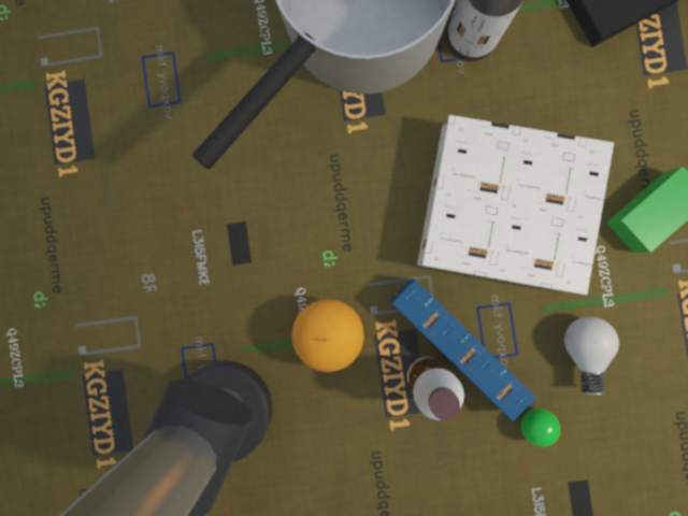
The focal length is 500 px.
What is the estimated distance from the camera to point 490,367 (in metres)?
0.568

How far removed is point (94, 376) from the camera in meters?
0.631

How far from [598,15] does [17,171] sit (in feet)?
2.426

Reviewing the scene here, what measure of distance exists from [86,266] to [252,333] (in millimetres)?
228

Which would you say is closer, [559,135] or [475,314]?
[559,135]

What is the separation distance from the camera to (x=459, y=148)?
1.858 ft

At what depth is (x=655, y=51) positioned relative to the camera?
2.010 ft

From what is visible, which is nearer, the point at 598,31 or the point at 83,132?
the point at 598,31

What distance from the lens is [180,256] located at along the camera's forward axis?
629 millimetres

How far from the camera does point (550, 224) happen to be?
1.843 feet

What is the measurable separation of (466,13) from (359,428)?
491 mm

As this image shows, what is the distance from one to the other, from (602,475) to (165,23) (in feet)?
2.565

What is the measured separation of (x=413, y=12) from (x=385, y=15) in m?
0.035

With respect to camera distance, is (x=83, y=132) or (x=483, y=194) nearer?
(x=483, y=194)

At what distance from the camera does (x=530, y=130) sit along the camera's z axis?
0.564 meters

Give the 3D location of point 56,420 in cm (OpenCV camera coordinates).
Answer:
(-36.4, 20.6, 63.2)

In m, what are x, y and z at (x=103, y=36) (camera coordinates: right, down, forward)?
(-0.306, -0.283, 0.637)

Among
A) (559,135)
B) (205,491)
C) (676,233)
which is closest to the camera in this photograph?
(205,491)

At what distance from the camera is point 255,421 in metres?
0.588

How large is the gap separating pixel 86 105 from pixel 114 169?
0.089m

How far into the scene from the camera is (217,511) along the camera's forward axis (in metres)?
0.623

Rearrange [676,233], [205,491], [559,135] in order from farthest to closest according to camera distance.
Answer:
[676,233] > [559,135] > [205,491]

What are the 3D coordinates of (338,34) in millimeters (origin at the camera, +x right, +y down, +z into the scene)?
(-7, -278, 622)
